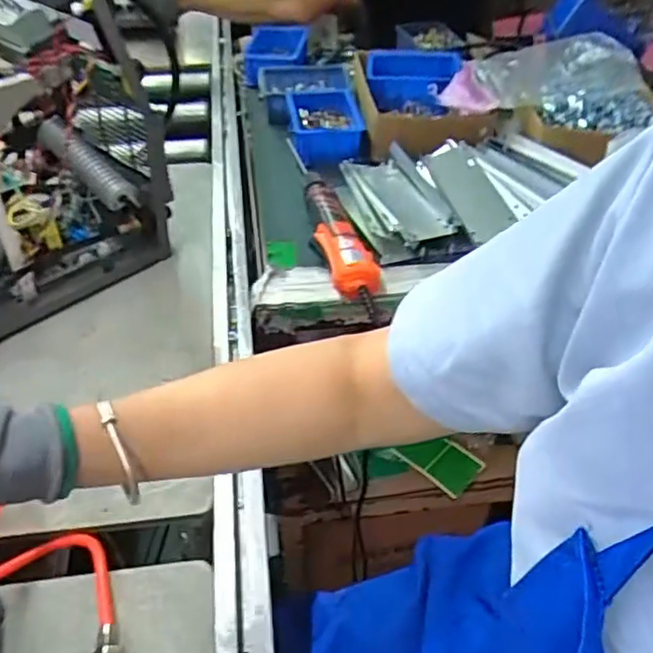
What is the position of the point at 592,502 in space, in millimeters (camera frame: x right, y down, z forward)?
(96, 64, 231)

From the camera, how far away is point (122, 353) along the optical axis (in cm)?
65.0

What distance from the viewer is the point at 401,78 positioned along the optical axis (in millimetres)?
1004

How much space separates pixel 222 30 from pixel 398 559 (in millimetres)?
1267

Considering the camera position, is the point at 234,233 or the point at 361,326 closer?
the point at 361,326

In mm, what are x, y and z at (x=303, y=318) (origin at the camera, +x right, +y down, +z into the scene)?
(-25, -9, 694)

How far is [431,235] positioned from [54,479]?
20.60 inches

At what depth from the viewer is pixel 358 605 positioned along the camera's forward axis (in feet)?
1.833

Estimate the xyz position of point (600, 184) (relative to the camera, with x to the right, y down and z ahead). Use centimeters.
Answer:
(10.2, -5.3, 23.9)

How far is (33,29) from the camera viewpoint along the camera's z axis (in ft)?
2.196

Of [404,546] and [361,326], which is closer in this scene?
[361,326]

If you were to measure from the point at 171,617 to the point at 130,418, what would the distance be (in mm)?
184

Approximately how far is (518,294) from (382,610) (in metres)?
0.366

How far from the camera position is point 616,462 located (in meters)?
0.220

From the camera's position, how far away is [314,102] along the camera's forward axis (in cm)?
100.0

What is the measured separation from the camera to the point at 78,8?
1.998 ft

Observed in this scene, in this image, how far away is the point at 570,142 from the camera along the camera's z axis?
2.913ft

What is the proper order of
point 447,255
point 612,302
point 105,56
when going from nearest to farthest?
point 612,302 < point 105,56 < point 447,255

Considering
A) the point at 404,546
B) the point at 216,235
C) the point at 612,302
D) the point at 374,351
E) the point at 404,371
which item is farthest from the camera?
the point at 404,546

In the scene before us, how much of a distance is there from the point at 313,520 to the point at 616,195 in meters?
0.808

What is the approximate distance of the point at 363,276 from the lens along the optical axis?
2.164ft

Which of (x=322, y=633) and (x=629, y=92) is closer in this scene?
(x=322, y=633)

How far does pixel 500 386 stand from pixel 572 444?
0.068m
